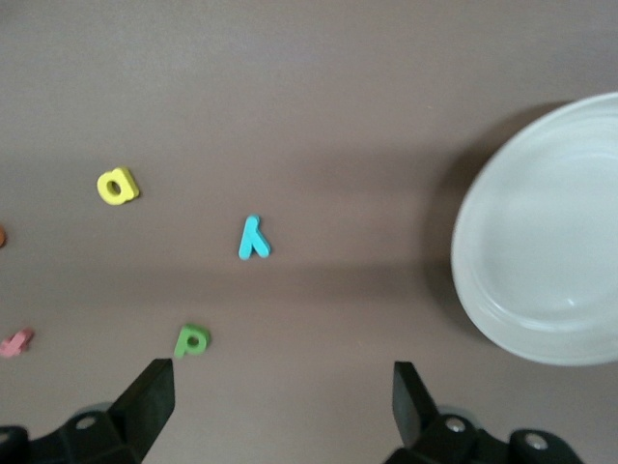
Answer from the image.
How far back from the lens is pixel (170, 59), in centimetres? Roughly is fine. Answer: 25
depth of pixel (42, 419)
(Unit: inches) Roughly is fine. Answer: 14
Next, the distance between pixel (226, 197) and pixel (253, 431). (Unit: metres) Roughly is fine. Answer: 0.23
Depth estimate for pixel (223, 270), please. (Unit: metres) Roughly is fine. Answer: 0.30
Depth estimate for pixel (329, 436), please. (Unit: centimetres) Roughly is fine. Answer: 36
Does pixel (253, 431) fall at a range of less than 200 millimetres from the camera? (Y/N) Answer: N.
